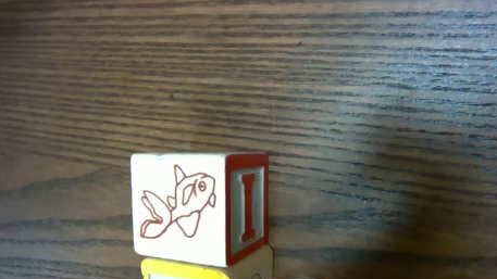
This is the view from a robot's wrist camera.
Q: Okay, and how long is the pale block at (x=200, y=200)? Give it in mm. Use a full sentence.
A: The physical length of the pale block at (x=200, y=200) comes to roughly 41 mm.
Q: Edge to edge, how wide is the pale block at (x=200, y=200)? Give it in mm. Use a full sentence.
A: Edge to edge, the pale block at (x=200, y=200) spans 29 mm.
